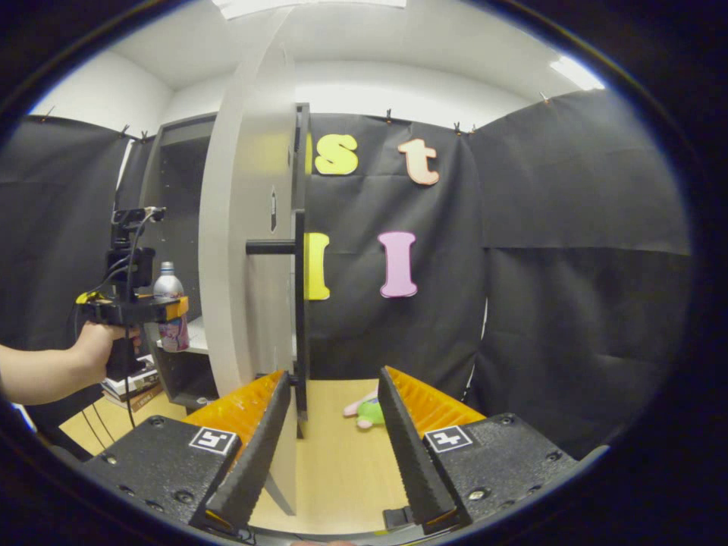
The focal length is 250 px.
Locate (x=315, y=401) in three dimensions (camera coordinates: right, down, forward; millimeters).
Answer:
(-136, 456, 650)

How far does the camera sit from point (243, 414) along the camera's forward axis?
0.280ft

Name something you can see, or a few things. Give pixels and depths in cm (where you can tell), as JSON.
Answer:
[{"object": "soft toy", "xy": [369, 409], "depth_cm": 55.7}, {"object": "worktop", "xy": [334, 462], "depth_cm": 39.6}, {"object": "bottle", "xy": [174, 335]}, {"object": "handle", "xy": [271, 246]}]

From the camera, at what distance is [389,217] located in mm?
1041

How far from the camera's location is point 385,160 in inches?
42.36

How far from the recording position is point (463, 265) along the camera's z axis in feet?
3.363

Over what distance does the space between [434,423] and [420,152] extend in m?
1.288

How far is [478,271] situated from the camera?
3.363 feet

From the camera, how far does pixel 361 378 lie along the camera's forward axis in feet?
3.212

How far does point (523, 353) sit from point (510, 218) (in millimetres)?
626

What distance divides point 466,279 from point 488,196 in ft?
1.506

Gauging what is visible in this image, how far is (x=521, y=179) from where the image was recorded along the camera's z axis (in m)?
0.796

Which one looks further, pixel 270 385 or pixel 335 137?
pixel 335 137

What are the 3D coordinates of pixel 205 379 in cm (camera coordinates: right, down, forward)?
(-41.3, 32.8, 49.0)

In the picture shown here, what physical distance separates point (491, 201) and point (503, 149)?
0.306 m

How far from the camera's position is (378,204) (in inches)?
41.19

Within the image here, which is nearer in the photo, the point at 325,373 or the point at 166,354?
the point at 166,354

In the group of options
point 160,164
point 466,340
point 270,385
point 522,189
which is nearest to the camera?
point 270,385
